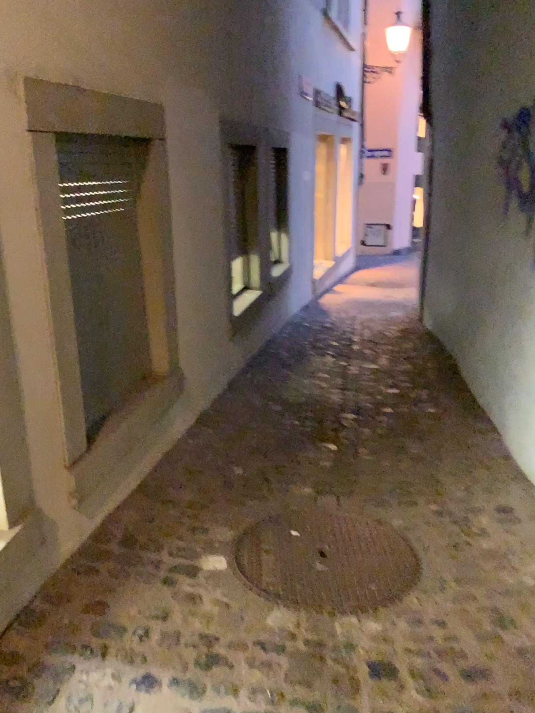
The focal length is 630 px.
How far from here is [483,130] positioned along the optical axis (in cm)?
419

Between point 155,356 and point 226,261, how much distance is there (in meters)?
1.24

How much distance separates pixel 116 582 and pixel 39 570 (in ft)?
0.88

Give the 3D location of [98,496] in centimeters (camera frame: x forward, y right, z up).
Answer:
(251, -67, -55)

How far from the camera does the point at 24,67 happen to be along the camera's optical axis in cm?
186

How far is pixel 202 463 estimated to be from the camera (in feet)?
10.4

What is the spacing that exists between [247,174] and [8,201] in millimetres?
3160

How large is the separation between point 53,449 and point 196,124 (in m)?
2.13

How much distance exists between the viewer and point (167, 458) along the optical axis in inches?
127

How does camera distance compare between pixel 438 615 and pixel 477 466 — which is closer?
pixel 438 615

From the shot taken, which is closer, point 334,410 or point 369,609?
point 369,609

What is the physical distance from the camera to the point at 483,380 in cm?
394

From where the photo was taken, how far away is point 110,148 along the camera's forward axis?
8.89ft

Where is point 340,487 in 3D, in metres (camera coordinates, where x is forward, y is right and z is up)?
(2.98, 0.34, -0.61)

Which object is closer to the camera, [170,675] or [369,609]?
[170,675]

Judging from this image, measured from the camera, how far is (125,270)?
9.58 feet

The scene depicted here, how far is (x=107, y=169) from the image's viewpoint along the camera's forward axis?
2686mm

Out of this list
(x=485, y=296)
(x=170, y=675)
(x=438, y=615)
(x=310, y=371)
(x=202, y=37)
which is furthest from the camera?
(x=310, y=371)

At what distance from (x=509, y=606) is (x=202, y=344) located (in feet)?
7.41

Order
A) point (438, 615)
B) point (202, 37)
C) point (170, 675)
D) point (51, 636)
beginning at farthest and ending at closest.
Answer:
point (202, 37) > point (438, 615) > point (51, 636) > point (170, 675)

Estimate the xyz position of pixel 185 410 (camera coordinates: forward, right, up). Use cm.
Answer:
(361, -47, -31)

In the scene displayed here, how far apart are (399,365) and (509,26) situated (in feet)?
8.05

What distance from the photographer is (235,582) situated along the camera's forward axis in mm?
2230
